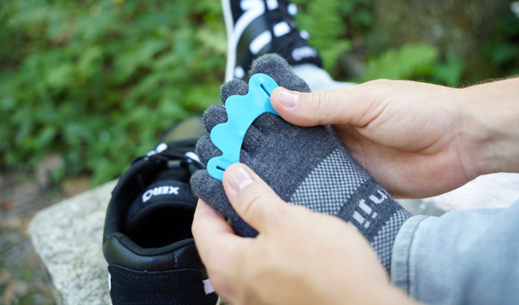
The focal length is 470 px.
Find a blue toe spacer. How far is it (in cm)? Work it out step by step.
Position in the image: (240, 122)
Edges: (210, 174), (267, 75)
Span in pixels = √((267 − 210)² + (174 − 75)²) = 114 px
Actual span ≈ 9.3 cm
Distance = focal length × actual span ÷ span in pixels = 470 × 9.3 ÷ 114 = 38.3 cm
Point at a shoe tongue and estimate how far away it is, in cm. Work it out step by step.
Position in the image: (159, 203)
Edges: (124, 221), (190, 188)
Span in pixels = √((190 − 124)² + (221 − 188)²) = 74 px
Actual span ≈ 6.6 cm
Distance = focal length × actual span ÷ span in pixels = 470 × 6.6 ÷ 74 = 41.9 cm
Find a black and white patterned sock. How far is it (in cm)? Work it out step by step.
Position in the image: (301, 168)
Edges: (209, 107), (396, 230)
Span in pixels = √((396 − 209)² + (230 − 107)²) = 224 px
Actual span ≈ 17.6 cm
Distance = focal length × actual span ÷ span in pixels = 470 × 17.6 ÷ 224 = 36.9 cm
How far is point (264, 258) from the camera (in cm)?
28.8
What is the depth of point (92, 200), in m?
0.621
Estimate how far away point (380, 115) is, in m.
0.388
